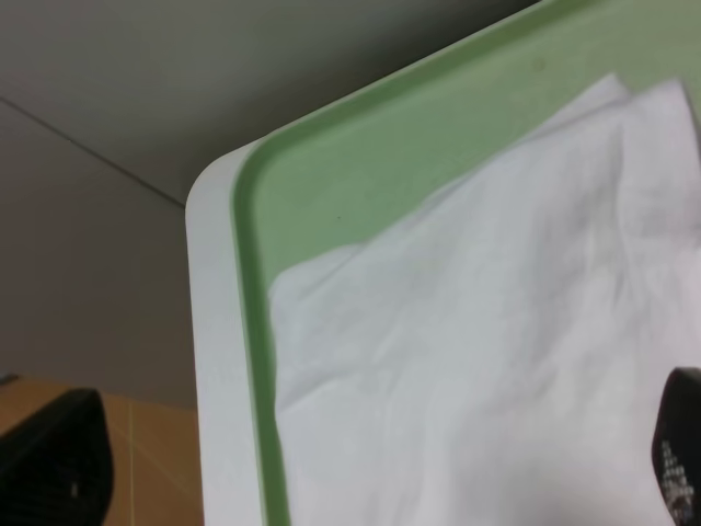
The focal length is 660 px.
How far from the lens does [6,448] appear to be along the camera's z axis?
9.8cm

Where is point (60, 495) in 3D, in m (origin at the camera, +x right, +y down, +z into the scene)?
(-0.046, 0.036, 0.105)

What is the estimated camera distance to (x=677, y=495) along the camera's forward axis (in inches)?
4.63

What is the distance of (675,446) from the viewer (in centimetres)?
11.8

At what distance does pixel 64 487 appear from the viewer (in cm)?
10.6

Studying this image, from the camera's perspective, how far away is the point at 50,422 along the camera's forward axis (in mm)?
106

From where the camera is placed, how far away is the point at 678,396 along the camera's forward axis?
0.381 feet

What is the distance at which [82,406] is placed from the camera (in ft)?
0.371

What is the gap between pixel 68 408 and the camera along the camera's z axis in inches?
4.37

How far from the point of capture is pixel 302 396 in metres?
0.303
